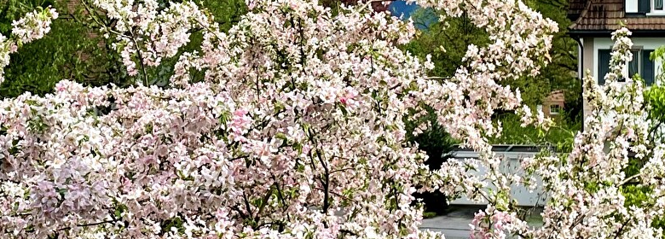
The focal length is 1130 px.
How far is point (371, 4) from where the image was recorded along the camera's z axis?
36.9ft

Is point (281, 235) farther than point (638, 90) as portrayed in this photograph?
No

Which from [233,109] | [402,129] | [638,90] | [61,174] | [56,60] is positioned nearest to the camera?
[61,174]

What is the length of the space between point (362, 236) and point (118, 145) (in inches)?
58.4

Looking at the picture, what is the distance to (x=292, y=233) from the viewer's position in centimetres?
521

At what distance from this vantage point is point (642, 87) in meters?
8.13

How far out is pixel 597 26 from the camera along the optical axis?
33384mm

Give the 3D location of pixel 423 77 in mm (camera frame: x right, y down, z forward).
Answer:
(648, -303, 8256)

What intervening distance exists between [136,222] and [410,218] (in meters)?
2.69

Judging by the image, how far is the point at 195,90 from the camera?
238 inches

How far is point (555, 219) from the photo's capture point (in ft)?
23.1

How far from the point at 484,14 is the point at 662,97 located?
3999 millimetres

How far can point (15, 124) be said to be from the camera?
580cm

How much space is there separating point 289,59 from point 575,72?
35.3 meters

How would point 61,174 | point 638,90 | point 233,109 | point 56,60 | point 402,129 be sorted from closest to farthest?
point 61,174
point 233,109
point 402,129
point 638,90
point 56,60

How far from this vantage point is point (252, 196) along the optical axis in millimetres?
6606

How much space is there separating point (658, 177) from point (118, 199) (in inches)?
161

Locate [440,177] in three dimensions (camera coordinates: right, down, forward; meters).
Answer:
(0.72, 0.39, 7.74)

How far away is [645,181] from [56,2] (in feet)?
42.6

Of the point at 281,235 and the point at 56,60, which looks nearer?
the point at 281,235

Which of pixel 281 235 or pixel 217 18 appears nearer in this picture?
pixel 281 235

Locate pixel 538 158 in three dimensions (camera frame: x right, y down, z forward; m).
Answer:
(1.39, 0.26, 7.83)

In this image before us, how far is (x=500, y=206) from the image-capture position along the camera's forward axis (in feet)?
21.4
